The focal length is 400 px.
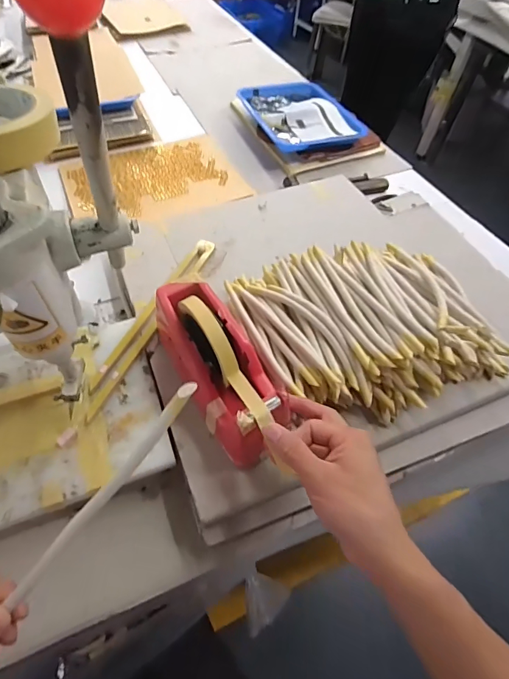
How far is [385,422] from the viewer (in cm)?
48.5

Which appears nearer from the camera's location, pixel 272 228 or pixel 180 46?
pixel 272 228

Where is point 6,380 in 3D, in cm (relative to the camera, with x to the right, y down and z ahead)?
(-30.2, 4.8, 47.6)

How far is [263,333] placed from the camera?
498mm

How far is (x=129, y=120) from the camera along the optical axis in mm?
825

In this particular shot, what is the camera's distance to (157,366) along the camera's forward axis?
1.657ft

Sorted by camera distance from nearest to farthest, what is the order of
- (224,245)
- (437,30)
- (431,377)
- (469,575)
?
(431,377) → (224,245) → (469,575) → (437,30)

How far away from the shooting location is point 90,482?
435 mm

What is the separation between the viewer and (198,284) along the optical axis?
0.46 metres

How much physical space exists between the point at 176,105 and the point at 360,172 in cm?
49.0

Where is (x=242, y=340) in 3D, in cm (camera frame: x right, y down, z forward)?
(-1.5, -0.2, 44.6)

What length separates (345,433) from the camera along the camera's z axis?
1.217ft

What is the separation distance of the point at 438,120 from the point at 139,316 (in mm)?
1890

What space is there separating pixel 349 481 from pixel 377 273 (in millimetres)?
268

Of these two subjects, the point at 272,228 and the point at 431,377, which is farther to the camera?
the point at 272,228

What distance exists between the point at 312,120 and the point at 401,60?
0.83 meters

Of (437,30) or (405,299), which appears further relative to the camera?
(437,30)

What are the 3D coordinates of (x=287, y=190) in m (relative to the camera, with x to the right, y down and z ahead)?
(0.060, -0.275, 0.714)

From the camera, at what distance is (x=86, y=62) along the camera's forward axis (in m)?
0.17

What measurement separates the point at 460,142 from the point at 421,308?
1.97 m

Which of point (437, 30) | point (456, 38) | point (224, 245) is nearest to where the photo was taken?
point (224, 245)

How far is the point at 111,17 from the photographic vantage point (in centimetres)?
112.2

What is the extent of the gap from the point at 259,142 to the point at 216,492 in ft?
2.40
